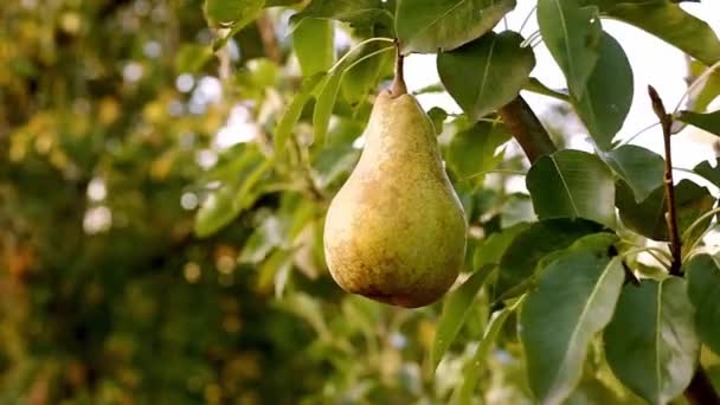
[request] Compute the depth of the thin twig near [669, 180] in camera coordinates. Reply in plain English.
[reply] 90.2 cm, roughly.
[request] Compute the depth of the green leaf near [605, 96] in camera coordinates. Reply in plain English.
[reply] 89.8 cm, roughly.
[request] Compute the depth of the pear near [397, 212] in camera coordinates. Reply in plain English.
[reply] 89.1 cm, roughly.
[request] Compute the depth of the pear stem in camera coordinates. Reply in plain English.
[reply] 98.6 cm, roughly.
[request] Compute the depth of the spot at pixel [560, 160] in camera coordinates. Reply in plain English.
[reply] 94.2 cm, roughly.
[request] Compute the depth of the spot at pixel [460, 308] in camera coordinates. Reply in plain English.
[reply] 98.6 cm, roughly.
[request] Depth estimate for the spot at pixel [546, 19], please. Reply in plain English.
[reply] Looks like 89.1 cm.
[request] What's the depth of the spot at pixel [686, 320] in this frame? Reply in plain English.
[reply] That's 87.7 cm.
